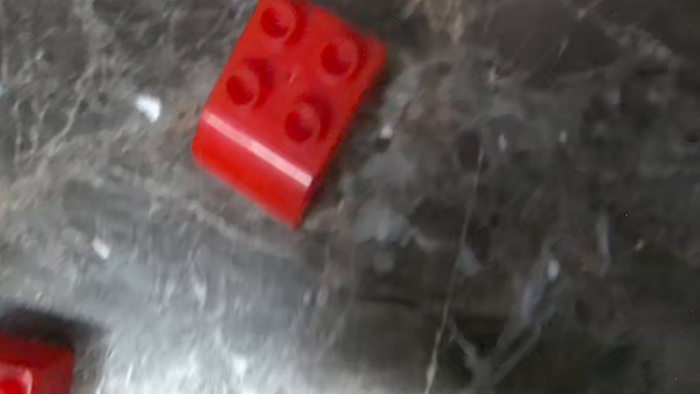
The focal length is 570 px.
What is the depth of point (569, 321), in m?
0.137
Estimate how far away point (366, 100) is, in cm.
14.8
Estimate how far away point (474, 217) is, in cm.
14.2
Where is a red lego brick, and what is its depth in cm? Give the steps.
Location: (299, 72)
Endpoints: (237, 190), (331, 14)
Apparent size = √((331 - 237)² + (190 - 14)²) = 200 px
Real size ≈ 4.6 cm
Depth = focal length · real size / apparent size = 570 · 4.6 / 200 = 13.1 cm
